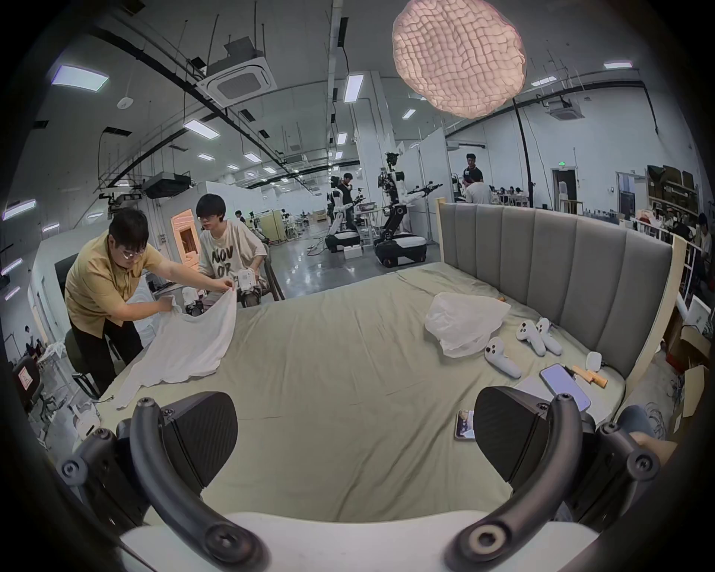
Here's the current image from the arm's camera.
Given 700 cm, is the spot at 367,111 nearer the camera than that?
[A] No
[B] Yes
B
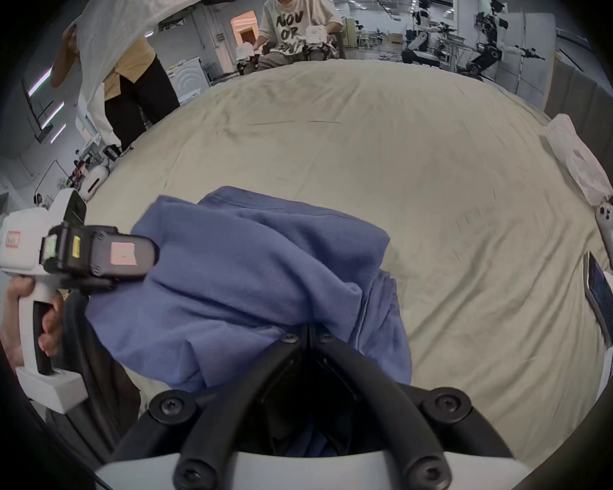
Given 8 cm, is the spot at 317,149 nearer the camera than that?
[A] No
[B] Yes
A
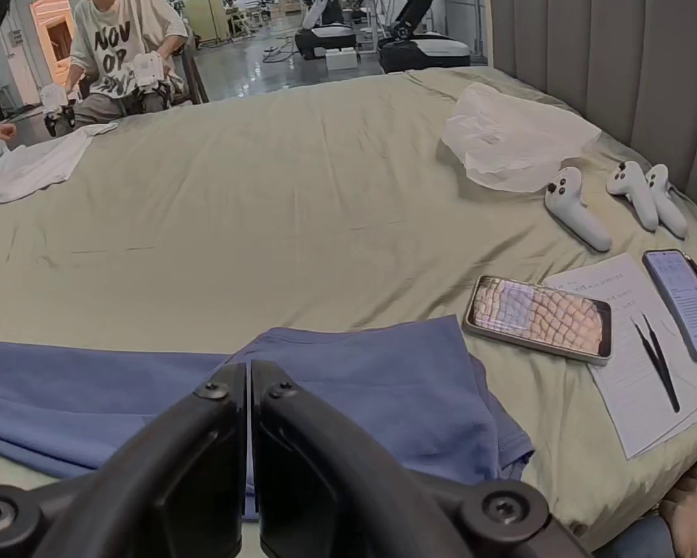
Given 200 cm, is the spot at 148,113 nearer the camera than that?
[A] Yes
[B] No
A
